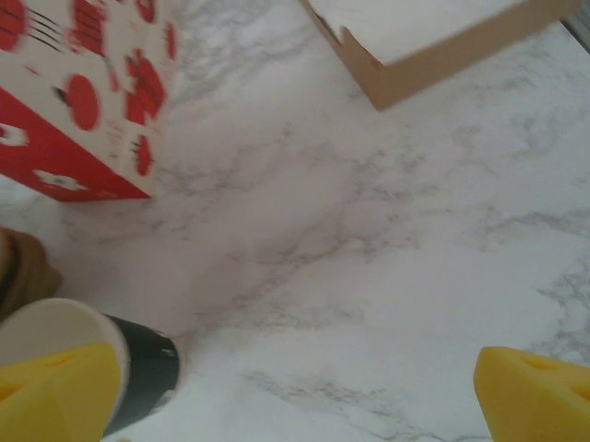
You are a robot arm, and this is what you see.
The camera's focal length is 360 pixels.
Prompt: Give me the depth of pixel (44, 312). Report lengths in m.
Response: Roughly 0.207 meters

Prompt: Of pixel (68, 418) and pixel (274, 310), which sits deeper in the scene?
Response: Pixel (274, 310)

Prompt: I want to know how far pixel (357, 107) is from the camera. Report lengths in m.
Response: Roughly 0.342 meters

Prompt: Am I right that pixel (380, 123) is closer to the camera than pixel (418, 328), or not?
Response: Nope

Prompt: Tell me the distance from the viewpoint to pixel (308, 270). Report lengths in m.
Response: Roughly 0.299 meters

